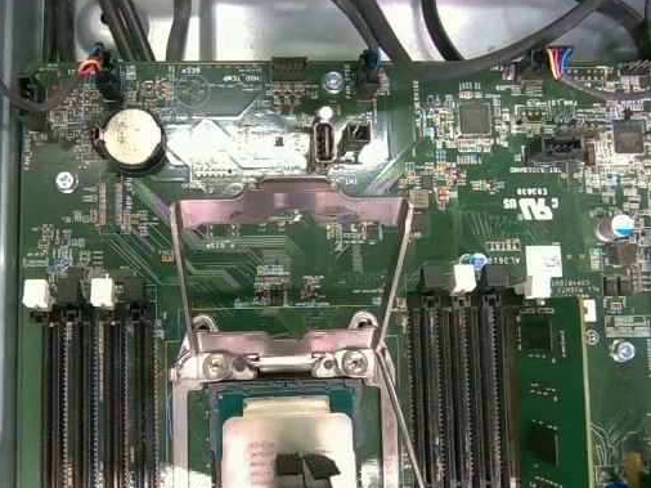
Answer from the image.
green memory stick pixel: <543, 404>
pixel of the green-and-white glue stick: Not visible.
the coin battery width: 24 mm.
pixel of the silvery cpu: <255, 437>
